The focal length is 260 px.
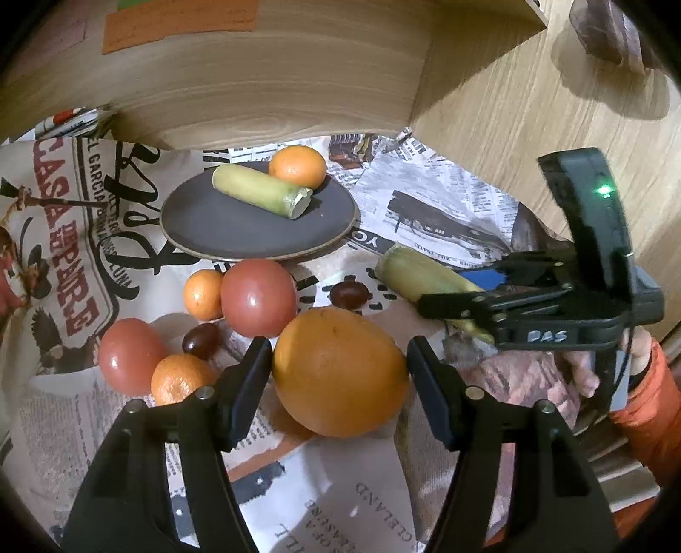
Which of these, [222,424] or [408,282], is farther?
[408,282]

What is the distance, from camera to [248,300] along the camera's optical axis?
0.134 m

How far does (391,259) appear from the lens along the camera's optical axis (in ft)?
0.640

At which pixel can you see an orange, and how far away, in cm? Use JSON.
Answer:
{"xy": [298, 166], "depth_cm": 25.0}

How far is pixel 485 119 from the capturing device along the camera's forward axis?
311 millimetres

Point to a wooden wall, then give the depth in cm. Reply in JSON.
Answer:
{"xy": [264, 85], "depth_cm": 28.4}

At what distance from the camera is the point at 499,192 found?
1.103 ft

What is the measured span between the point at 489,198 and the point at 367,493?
0.405 meters

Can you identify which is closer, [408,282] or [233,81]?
[408,282]

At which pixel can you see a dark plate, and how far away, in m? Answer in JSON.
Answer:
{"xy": [238, 230], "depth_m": 0.222}

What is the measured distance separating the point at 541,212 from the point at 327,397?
14.79 inches

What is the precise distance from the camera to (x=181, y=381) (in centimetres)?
10.0

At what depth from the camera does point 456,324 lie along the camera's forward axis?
0.173 m

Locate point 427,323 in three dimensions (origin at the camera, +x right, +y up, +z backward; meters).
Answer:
(0.065, -0.037, -0.187)

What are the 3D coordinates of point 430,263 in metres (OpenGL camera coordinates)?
(0.067, 0.008, -0.189)

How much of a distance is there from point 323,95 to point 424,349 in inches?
15.61

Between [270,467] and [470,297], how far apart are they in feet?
0.496

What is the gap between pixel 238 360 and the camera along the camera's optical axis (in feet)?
0.485

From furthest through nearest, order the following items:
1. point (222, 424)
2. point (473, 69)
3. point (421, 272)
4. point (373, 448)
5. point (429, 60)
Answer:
point (429, 60), point (473, 69), point (421, 272), point (373, 448), point (222, 424)

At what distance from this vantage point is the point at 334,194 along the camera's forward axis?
27.9 cm
